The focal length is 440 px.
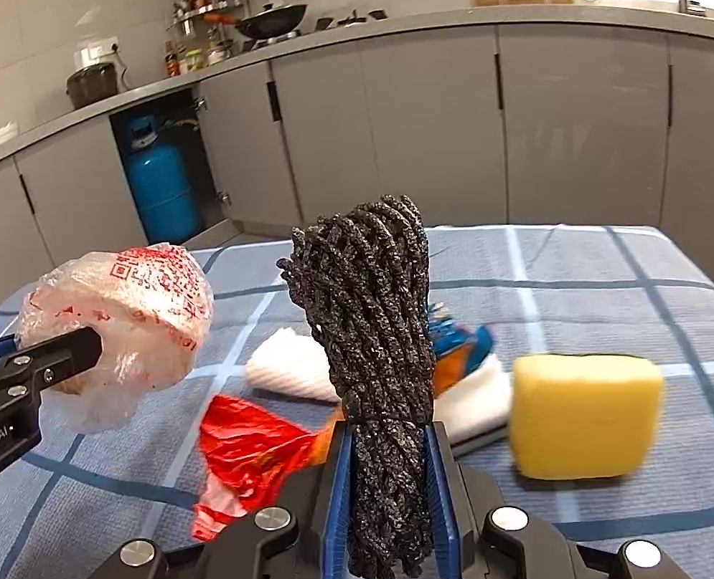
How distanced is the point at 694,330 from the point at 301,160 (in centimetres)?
145.5

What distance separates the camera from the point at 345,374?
0.119 meters

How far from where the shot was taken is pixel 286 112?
57.77 inches

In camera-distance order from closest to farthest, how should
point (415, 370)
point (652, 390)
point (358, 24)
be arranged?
1. point (415, 370)
2. point (652, 390)
3. point (358, 24)

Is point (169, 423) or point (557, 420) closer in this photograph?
point (557, 420)

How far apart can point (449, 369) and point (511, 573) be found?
0.447 ft

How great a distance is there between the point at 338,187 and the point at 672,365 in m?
1.370

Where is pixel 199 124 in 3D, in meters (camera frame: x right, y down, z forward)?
(-0.692, -0.729, 1.759)

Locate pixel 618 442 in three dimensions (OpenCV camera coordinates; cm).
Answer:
(11.4, 6.5, 16.1)

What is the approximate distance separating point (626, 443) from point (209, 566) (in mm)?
176

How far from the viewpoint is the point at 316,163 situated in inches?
59.16

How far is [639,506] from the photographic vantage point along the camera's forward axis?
0.156 meters

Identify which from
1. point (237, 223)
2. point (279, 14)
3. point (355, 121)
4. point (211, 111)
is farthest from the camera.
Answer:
point (237, 223)

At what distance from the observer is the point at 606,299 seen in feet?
0.973

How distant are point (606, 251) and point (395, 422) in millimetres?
332

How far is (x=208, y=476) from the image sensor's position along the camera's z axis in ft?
0.673

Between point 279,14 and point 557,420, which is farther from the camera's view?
point 279,14

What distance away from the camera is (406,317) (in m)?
0.125

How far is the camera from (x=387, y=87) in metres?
1.198

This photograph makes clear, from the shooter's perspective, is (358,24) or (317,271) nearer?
(317,271)

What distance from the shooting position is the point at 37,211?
4.039 ft

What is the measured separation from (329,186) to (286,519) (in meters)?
1.512

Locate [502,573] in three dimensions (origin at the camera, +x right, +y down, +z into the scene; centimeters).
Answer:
(2.4, 4.8, 6.1)
